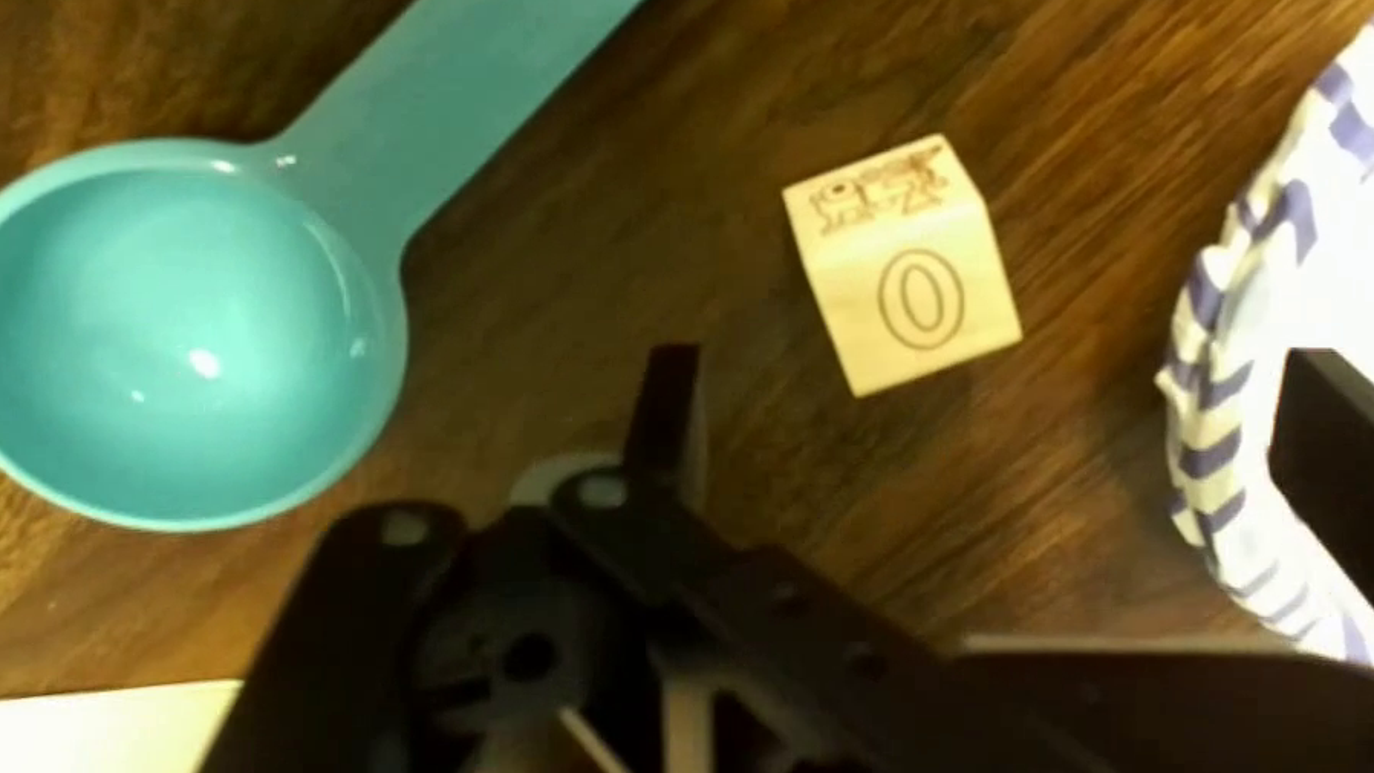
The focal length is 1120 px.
1. open gripper how much for the pale block near (x=886, y=218) (cm)?
3.1 cm.
2. Between the pale block near (x=886, y=218) and the turquoise scoop near (x=166, y=317), how far is it (cm)?
11.7 cm.
